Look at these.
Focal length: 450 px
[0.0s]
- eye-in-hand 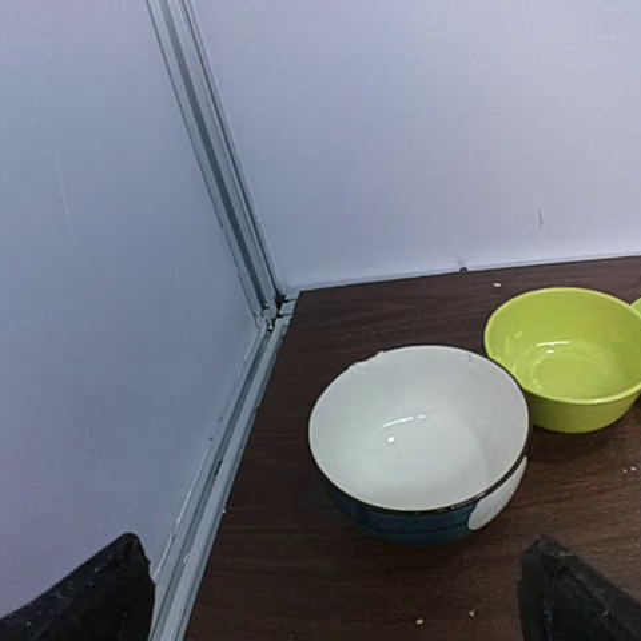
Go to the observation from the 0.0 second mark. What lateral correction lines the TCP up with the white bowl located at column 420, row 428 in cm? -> right: 5.0 centimeters
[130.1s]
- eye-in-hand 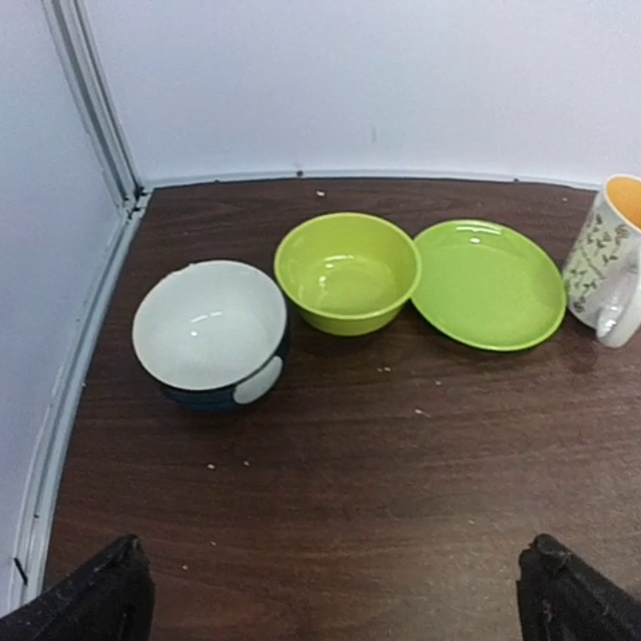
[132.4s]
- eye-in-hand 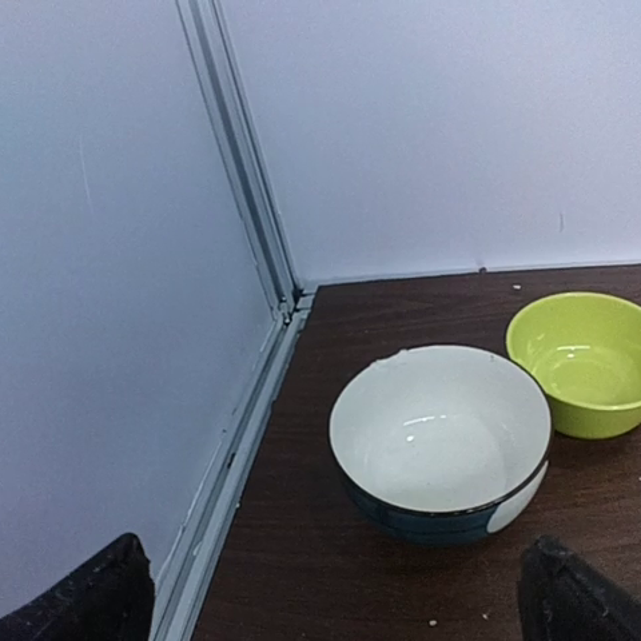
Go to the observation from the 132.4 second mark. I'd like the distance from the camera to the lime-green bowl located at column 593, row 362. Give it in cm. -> approx. 28.0 centimeters
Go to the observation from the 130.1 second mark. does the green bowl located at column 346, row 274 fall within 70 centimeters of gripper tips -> yes
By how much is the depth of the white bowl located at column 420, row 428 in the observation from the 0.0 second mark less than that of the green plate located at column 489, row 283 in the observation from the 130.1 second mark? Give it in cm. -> 13.2 centimeters
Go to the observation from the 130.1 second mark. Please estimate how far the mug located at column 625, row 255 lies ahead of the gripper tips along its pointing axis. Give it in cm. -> approx. 22.6 centimeters
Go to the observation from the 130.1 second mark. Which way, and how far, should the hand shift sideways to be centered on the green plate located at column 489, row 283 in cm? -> right: 14.0 centimeters
